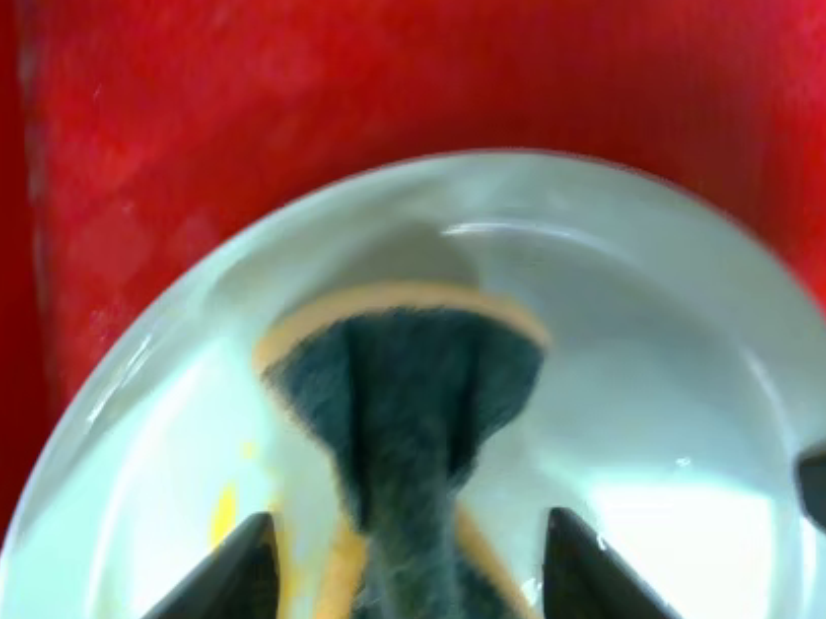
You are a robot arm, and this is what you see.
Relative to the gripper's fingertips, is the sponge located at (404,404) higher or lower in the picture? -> higher
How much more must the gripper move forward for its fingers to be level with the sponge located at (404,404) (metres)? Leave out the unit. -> 0.030
